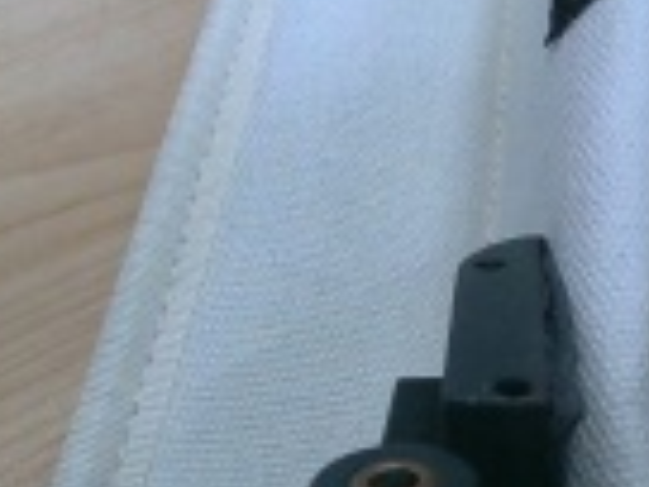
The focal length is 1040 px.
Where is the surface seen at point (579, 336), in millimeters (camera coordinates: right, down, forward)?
(25, 9, 100)

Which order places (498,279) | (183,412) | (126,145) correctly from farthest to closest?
(126,145) → (183,412) → (498,279)

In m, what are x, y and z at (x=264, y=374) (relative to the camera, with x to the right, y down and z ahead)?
(-0.009, 0.021, 0.172)

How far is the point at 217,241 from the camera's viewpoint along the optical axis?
0.19 metres

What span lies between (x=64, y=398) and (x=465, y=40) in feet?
0.33

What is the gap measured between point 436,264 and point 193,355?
0.04 meters

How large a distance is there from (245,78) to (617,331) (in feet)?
0.40

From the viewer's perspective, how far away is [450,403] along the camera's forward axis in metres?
0.08

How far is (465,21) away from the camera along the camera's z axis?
8.27 inches

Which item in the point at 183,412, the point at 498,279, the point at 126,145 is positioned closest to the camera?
the point at 498,279

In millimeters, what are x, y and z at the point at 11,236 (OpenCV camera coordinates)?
(-50, -1, 190)

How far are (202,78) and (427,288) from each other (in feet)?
0.20

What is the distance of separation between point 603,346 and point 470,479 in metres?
0.03

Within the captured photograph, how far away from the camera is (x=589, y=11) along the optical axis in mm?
128

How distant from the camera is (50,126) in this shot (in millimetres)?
203

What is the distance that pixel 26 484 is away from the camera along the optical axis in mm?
163

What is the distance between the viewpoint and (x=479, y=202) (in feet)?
0.61

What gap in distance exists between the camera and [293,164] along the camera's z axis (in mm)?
194

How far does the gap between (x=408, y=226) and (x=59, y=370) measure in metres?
0.06

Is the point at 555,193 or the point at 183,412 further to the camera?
the point at 183,412

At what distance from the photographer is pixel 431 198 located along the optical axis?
0.19m

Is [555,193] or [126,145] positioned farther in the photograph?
[126,145]
